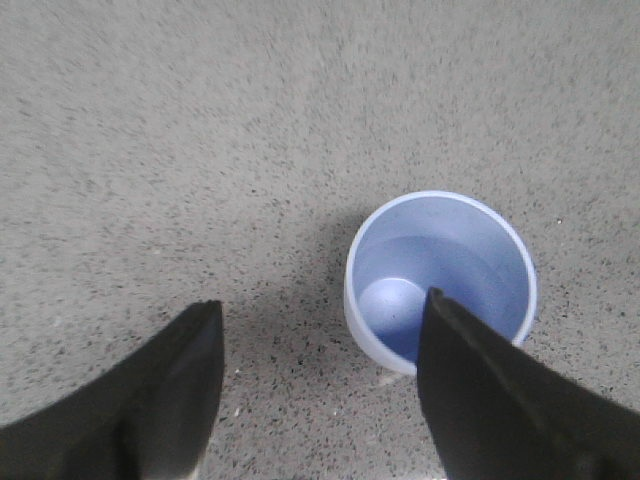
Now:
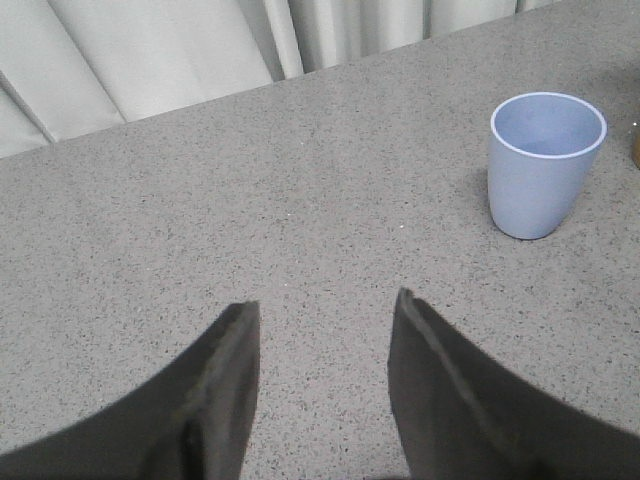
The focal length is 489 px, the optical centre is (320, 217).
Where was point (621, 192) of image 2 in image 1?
out of view
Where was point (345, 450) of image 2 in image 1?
out of view
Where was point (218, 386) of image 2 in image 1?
on the gripper
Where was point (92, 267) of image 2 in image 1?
out of view
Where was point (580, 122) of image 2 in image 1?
out of view
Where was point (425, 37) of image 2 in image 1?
out of view
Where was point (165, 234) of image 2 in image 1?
[102, 191]
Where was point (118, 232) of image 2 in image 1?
[27, 171]
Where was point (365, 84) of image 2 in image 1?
out of view
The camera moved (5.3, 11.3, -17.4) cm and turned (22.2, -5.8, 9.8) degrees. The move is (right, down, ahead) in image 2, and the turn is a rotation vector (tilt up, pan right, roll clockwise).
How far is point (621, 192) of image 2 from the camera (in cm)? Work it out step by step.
Match in image 1: out of view, so can't triangulate
Depth by eye ≈ 44.3 cm
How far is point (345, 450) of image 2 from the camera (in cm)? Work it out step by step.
Match in image 1: out of view, so can't triangulate
Depth by eye ≈ 32.9 cm
